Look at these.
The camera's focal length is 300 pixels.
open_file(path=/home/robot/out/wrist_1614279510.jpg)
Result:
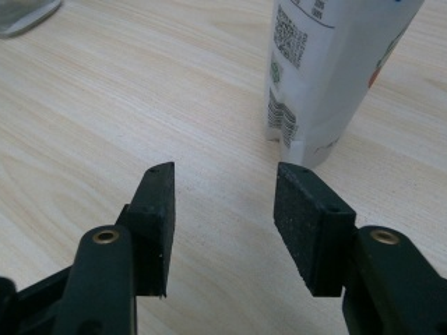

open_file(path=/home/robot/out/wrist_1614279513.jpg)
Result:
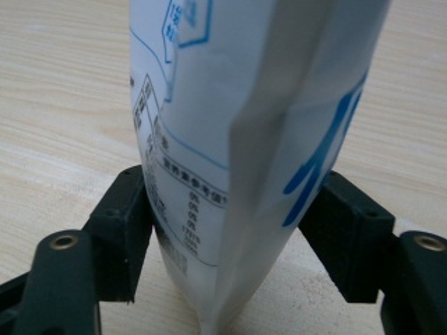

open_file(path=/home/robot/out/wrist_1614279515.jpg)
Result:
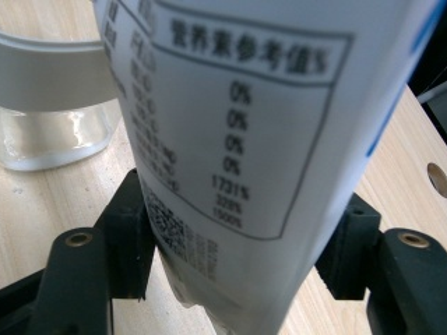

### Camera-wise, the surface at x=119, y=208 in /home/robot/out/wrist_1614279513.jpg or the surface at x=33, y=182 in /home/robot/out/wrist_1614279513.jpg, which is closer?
The surface at x=119, y=208 in /home/robot/out/wrist_1614279513.jpg.

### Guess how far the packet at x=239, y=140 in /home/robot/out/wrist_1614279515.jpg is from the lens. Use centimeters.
Approx. 4.4 centimeters.

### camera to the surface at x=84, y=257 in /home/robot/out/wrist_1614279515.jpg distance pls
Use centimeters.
Approx. 6.0 centimeters.

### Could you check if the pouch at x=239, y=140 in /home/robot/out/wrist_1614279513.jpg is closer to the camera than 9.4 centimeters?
Yep.

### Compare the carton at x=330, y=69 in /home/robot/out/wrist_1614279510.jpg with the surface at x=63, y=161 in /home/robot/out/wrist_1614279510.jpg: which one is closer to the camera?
The carton at x=330, y=69 in /home/robot/out/wrist_1614279510.jpg.

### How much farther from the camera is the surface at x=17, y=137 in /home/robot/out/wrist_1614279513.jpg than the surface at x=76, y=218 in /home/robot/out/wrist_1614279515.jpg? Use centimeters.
2.7 centimeters.

